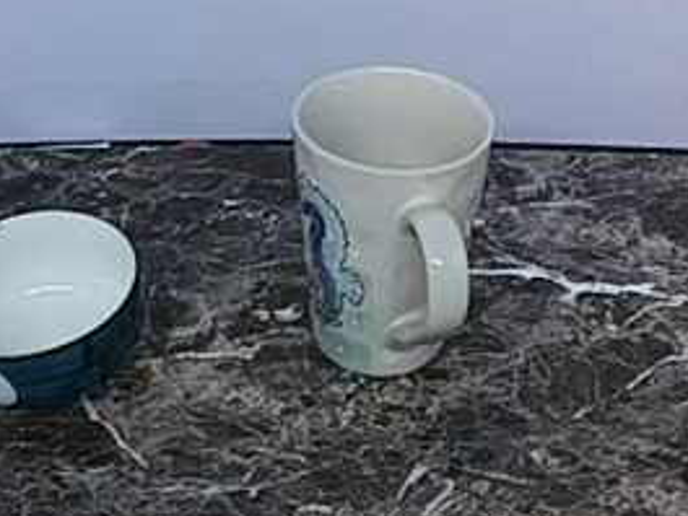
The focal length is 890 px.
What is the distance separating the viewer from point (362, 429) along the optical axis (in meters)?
0.441

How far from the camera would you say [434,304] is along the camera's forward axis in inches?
14.30

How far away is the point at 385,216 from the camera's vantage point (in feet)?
1.267

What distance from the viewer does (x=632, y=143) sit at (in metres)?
0.675

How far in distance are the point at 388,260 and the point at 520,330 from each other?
0.416ft

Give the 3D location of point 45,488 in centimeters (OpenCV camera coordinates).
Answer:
(-14.4, 11.3, 40.6)

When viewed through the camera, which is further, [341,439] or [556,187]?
[556,187]

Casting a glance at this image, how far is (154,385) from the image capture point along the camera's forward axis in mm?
460

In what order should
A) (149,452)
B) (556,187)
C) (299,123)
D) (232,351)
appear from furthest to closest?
(556,187) → (232,351) → (149,452) → (299,123)

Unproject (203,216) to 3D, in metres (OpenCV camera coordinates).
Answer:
(-0.090, -0.027, 0.570)

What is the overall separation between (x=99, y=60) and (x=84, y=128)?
0.061 m

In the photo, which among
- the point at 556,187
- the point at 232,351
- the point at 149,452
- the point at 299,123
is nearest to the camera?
the point at 299,123

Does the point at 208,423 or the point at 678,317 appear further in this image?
the point at 678,317

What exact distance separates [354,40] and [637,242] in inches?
9.41

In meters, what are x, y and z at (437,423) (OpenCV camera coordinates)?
(0.048, 0.084, 0.445)

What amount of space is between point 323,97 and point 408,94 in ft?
0.143

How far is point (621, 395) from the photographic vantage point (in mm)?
460

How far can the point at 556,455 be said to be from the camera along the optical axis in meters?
0.430

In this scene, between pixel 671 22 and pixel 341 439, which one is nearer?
pixel 341 439

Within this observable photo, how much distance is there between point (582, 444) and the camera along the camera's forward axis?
43.6 centimetres

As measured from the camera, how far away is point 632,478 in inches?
16.49

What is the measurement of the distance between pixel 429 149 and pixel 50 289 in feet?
0.703

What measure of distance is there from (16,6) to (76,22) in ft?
0.150
